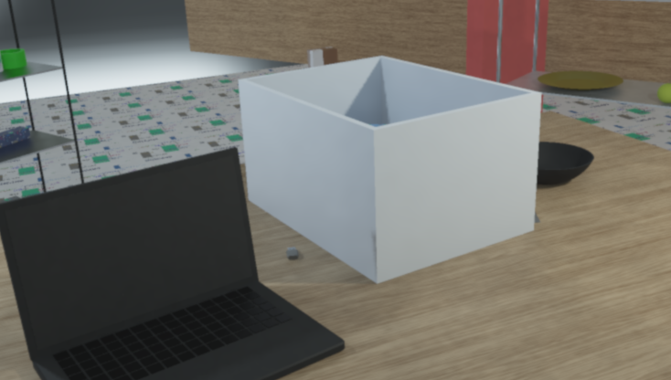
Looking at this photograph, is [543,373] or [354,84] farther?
[354,84]

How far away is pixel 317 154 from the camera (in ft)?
3.649

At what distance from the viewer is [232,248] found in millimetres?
1018

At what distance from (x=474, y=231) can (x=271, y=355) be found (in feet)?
1.309

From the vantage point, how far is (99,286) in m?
0.917

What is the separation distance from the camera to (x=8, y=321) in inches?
38.96

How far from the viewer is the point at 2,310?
1.020 m

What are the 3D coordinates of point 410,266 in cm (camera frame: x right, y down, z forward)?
(10.6, 10.8, 107.5)

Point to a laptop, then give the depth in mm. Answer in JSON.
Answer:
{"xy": [151, 290], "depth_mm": 957}

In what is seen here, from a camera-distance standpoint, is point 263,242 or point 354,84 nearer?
point 263,242

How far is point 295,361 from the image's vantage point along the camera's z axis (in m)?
0.858

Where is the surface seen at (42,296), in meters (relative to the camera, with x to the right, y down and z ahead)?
(-0.340, 0.124, 0.879)

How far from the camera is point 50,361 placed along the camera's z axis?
2.876 feet

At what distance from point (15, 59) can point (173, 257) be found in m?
1.731

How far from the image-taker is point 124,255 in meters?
0.931

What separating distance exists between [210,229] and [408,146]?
28.3 centimetres

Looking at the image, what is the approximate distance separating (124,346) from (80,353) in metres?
0.050

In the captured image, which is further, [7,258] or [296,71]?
[296,71]
